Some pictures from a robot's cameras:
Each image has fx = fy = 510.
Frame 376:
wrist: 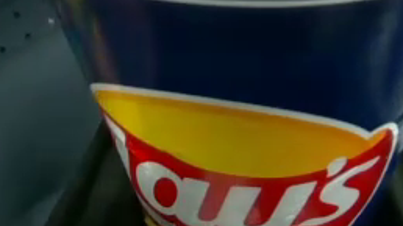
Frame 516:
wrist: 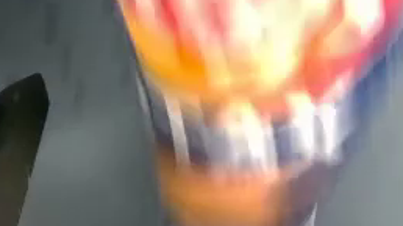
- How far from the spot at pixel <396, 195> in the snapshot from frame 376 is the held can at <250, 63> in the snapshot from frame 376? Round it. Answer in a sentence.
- The distance separating the held can at <250, 63> in the snapshot from frame 376 and the spot at pixel <396, 195> in the snapshot from frame 376 is roughly 5 centimeters.
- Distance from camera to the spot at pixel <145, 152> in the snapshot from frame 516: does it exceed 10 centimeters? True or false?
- True.
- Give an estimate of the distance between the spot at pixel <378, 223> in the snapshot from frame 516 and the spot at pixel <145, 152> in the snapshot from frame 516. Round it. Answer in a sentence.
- Between the spot at pixel <378, 223> in the snapshot from frame 516 and the spot at pixel <145, 152> in the snapshot from frame 516, the distance is 11 centimeters.
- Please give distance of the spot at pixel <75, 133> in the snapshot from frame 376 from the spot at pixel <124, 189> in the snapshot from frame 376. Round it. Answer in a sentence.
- From the spot at pixel <75, 133> in the snapshot from frame 376 to the spot at pixel <124, 189> in the snapshot from frame 376 it is 32 centimeters.
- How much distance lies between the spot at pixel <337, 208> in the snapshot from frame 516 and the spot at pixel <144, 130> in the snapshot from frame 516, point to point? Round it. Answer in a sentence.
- The distance separating the spot at pixel <337, 208> in the snapshot from frame 516 and the spot at pixel <144, 130> in the snapshot from frame 516 is roughly 10 centimeters.
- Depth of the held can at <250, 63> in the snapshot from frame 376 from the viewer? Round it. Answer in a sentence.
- The camera is separated from the held can at <250, 63> in the snapshot from frame 376 by 5 centimeters.
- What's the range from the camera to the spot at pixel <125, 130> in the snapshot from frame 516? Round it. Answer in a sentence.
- Relative to the camera, the spot at pixel <125, 130> in the snapshot from frame 516 sits at a depth of 24 centimeters.
